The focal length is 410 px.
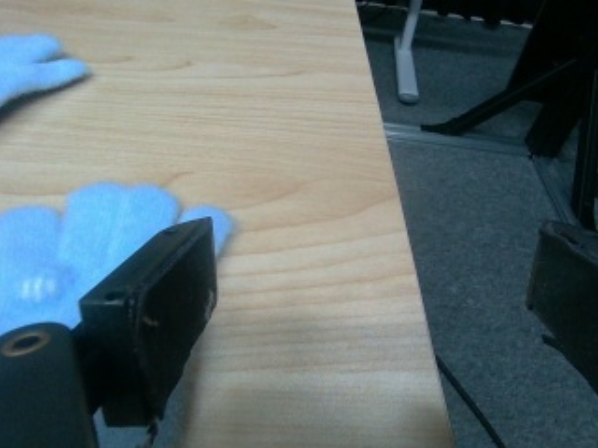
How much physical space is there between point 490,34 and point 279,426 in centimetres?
234.0

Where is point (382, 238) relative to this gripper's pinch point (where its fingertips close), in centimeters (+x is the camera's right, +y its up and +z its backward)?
(1.5, 0.1, -4.6)

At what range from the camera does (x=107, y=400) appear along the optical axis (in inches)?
2.68

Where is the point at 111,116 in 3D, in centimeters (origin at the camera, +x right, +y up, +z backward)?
(-8.8, 5.1, -19.9)

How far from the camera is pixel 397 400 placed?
0.12 meters

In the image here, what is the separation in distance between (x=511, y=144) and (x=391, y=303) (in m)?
1.41

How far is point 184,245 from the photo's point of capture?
8.2 centimetres

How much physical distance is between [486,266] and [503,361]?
9.87 inches

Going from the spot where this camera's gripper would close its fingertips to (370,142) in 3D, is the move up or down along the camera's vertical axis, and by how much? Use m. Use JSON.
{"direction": "up", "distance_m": 0.047}

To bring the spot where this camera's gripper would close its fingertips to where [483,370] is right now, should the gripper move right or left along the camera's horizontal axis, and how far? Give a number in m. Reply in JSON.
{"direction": "right", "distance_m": 0.358}

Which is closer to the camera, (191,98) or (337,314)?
(337,314)

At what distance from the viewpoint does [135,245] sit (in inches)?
5.46

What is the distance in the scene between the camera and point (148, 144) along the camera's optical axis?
0.19 meters

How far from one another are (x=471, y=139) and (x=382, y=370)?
138.5 centimetres

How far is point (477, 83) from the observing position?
1612 millimetres

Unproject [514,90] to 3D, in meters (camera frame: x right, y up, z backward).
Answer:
(0.646, 0.401, -1.163)

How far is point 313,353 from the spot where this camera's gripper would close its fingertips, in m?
0.04

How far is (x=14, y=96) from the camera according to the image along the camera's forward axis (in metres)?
0.19

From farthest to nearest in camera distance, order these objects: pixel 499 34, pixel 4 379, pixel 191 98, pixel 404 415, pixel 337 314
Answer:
1. pixel 499 34
2. pixel 191 98
3. pixel 337 314
4. pixel 404 415
5. pixel 4 379

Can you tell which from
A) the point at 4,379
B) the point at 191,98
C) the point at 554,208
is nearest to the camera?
the point at 4,379

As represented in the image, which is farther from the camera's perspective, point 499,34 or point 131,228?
point 499,34

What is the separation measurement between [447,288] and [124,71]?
0.86 m

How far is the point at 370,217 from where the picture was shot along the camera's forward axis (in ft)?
0.54

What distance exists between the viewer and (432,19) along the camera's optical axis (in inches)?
80.20

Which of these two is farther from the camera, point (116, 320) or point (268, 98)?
point (268, 98)

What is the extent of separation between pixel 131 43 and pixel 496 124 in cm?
143.8

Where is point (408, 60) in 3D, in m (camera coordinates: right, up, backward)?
(0.426, 0.637, -1.549)
